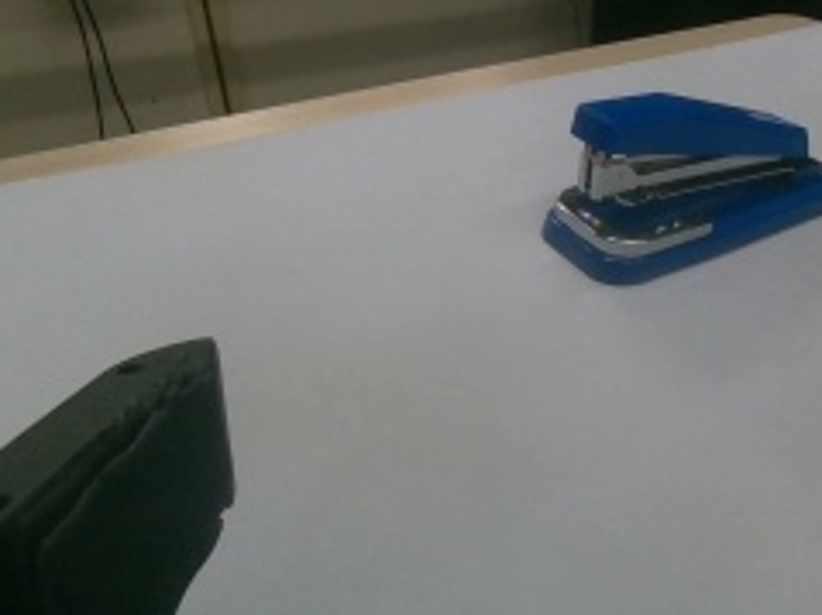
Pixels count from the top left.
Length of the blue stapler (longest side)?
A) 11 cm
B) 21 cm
A
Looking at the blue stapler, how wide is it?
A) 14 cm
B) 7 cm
B
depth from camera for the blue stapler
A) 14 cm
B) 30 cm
B
